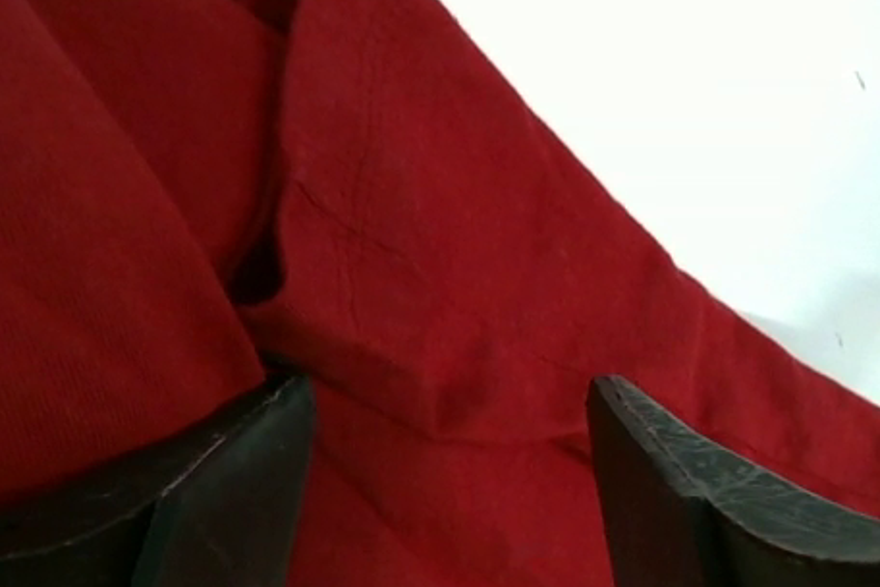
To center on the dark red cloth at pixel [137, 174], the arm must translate left.
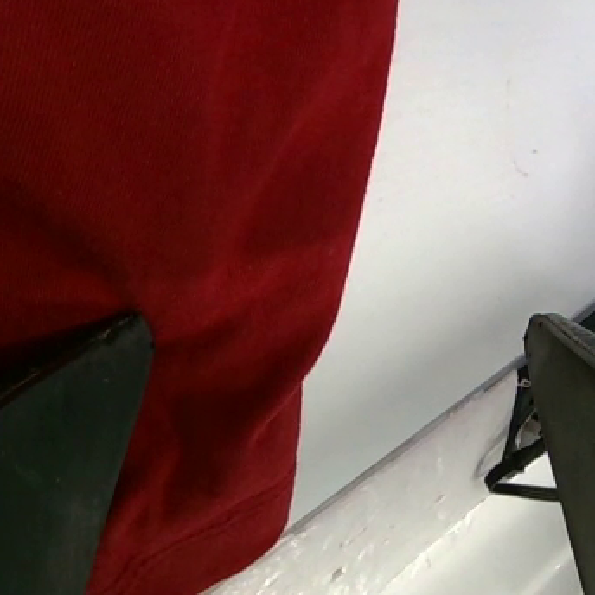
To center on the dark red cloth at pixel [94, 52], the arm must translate left.
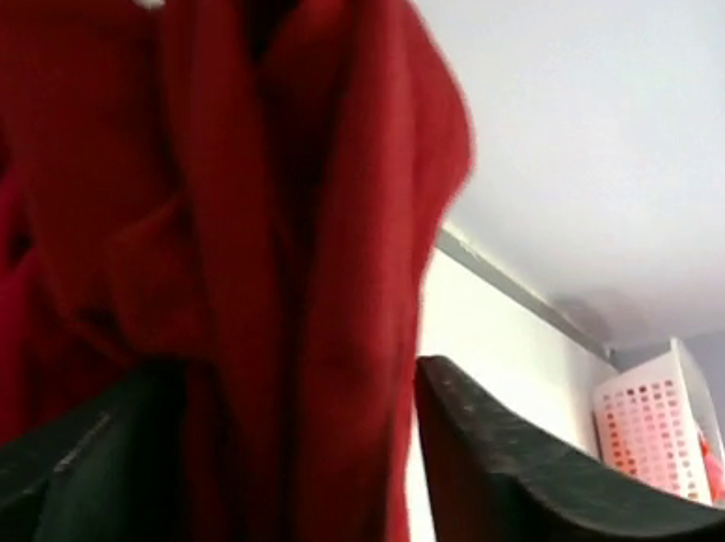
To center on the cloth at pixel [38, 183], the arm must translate left.
